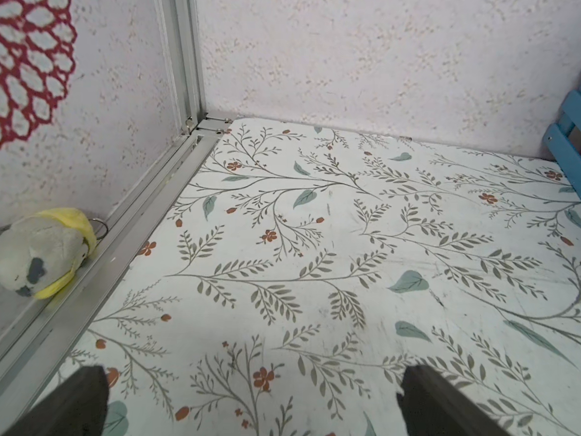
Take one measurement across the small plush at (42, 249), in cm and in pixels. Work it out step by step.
True span ≈ 6.2 cm
Endpoints: (27, 216), (62, 290)
Span in pixels = √((62 - 27)² + (290 - 216)²) = 82 px
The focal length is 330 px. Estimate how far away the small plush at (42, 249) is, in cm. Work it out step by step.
Depth = focal length · true span / span in pixels = 330 · 6.2 / 82 = 25.0 cm
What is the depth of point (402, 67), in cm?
39.4
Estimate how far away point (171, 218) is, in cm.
30.5
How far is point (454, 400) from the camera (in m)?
0.075
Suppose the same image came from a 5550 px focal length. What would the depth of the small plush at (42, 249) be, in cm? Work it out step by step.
Depth = focal length · true span / span in pixels = 5550 · 6.2 / 82 = 419.6 cm
